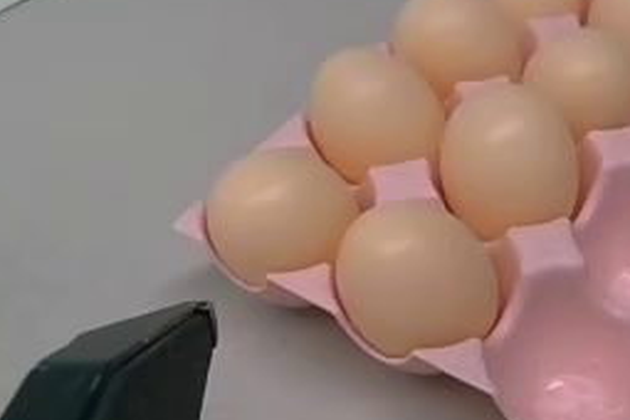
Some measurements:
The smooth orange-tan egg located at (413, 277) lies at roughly 229 mm from the camera.
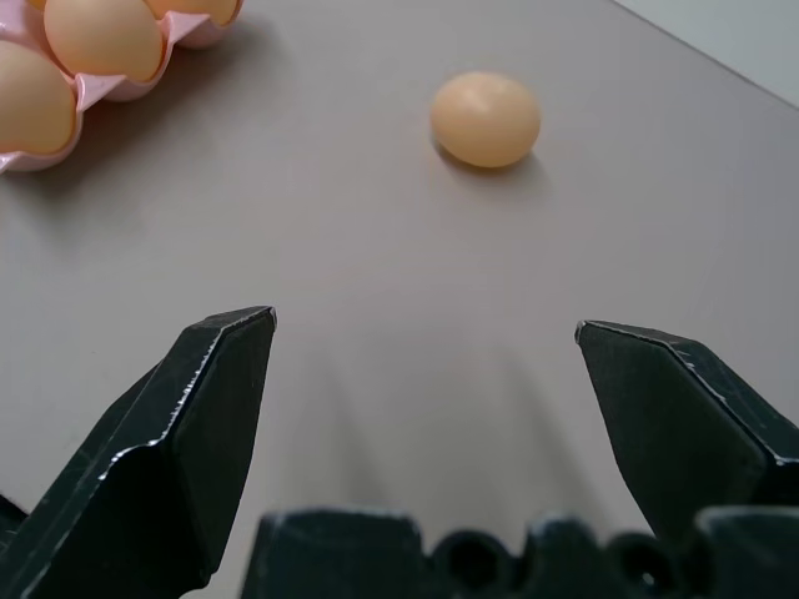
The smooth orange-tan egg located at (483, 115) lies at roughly 205 mm from the camera.
